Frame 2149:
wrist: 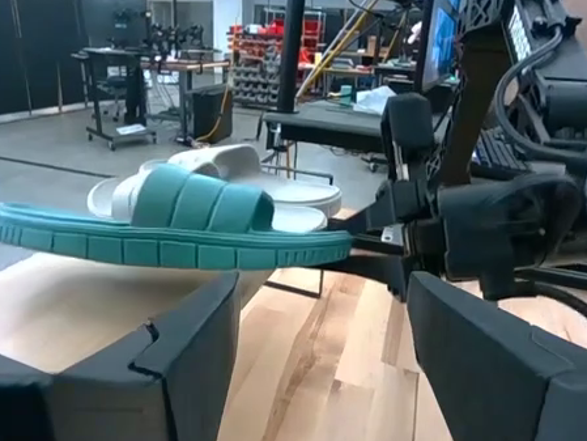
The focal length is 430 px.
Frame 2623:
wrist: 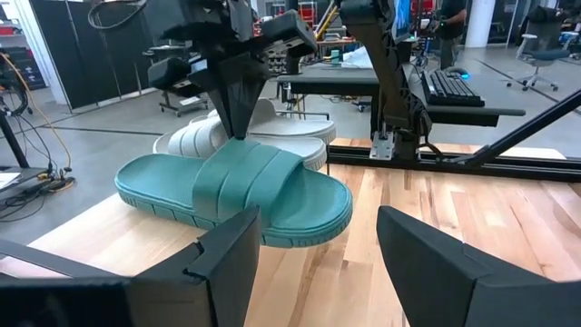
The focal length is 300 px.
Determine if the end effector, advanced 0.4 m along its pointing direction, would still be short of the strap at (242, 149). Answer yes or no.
No

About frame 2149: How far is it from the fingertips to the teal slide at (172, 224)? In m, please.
Around 0.185 m

